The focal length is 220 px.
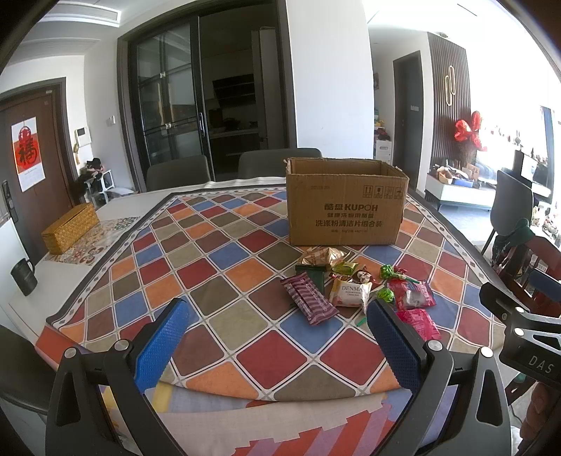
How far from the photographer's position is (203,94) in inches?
54.45

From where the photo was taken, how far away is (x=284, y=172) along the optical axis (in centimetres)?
89.4

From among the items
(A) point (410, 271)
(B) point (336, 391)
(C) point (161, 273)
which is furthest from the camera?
(C) point (161, 273)

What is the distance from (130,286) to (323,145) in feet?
4.979

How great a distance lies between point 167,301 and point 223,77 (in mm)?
3739

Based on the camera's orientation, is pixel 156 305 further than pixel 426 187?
No

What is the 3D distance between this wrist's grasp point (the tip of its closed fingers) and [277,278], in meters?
0.239

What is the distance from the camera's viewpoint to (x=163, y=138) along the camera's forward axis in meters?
1.615

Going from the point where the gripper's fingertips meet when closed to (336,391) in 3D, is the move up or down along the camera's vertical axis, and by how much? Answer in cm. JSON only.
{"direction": "down", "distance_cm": 13.6}

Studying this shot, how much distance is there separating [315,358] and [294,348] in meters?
0.031

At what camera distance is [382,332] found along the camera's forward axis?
87 millimetres

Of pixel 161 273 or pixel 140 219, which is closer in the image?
pixel 161 273

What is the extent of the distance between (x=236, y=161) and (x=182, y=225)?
10.364ft

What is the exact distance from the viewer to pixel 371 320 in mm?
99

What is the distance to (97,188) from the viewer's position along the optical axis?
1542mm

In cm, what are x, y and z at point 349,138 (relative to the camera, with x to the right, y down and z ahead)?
(53.9, -75.8, 143.4)

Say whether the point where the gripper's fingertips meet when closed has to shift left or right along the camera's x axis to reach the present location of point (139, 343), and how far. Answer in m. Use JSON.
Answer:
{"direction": "left", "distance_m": 0.054}

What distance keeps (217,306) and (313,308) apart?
0.489 ft

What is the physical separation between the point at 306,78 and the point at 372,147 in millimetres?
723

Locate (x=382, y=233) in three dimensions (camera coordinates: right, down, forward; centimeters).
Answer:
(21.2, -1.1, 40.1)

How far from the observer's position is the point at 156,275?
0.389 m

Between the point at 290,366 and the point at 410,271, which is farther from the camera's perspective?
the point at 410,271

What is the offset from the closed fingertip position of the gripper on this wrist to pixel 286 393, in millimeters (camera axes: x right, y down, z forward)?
(10, 137, 65)

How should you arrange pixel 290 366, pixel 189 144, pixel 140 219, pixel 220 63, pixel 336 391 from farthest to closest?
pixel 220 63, pixel 189 144, pixel 140 219, pixel 290 366, pixel 336 391

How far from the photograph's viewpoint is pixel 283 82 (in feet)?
4.179

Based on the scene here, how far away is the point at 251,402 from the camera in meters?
0.187

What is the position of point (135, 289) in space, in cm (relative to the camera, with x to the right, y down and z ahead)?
(-28.3, 10.1, 35.2)
